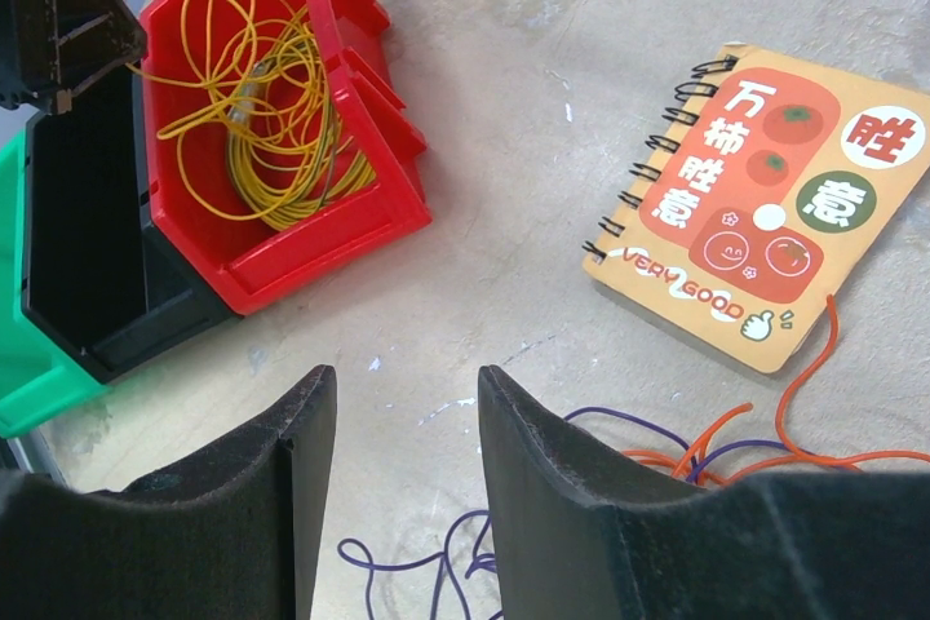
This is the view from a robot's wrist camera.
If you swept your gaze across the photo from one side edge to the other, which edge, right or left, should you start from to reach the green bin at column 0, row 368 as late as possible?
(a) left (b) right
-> b
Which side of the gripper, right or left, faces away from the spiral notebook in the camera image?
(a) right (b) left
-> b
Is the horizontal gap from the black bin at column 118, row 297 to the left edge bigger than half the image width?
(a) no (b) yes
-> a
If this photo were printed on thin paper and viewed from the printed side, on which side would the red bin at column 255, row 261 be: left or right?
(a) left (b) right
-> a
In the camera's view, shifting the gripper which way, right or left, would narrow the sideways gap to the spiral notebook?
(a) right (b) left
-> a
